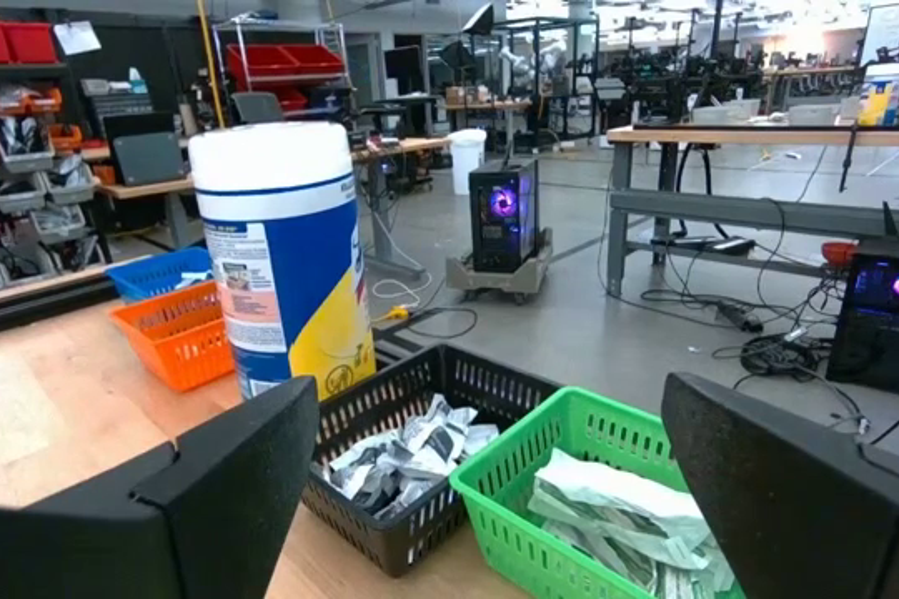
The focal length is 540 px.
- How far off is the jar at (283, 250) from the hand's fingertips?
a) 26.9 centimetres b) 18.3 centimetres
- a
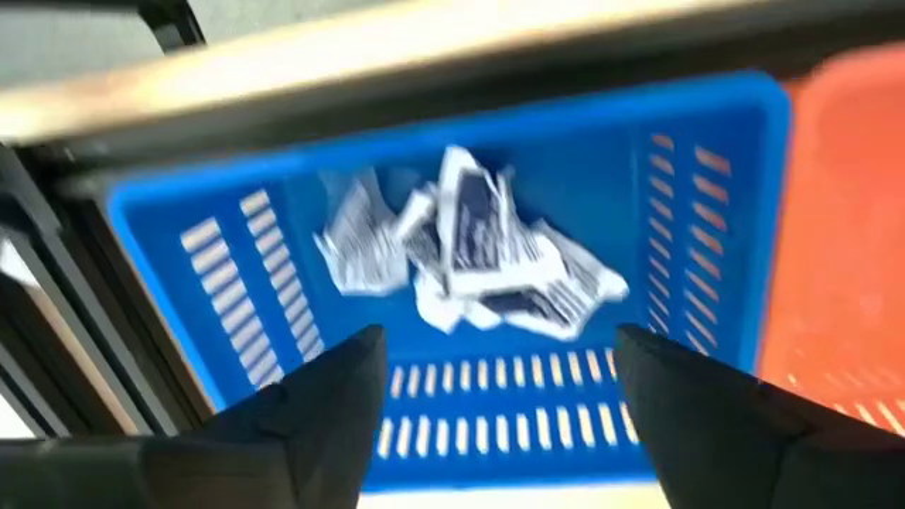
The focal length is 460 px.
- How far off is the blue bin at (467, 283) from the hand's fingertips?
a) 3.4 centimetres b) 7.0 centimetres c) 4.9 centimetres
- c
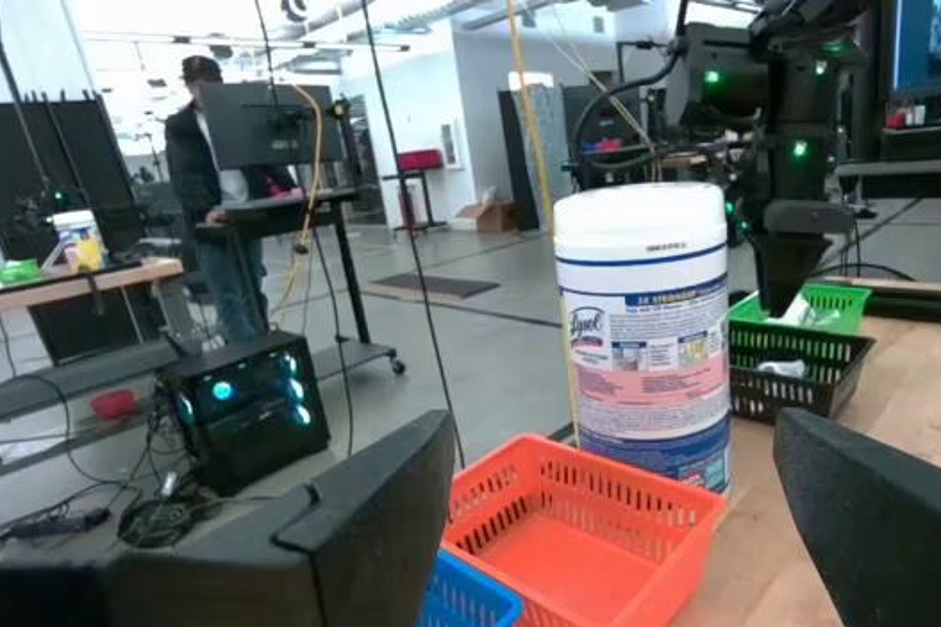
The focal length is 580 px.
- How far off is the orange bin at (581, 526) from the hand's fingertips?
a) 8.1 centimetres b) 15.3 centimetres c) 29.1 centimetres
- c
